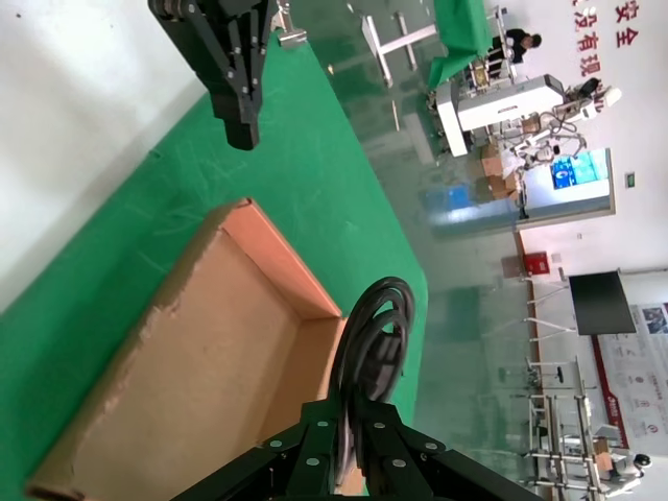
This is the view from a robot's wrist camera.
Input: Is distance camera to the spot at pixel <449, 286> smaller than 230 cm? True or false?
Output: false
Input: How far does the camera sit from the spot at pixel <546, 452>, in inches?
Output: 175.1 in
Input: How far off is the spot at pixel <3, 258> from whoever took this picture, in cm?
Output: 26.9 cm
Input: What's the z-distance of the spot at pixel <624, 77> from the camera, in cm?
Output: 447.3 cm
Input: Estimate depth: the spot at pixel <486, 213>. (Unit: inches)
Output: 210.0 in
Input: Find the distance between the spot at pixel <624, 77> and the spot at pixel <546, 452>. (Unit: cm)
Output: 422.7 cm
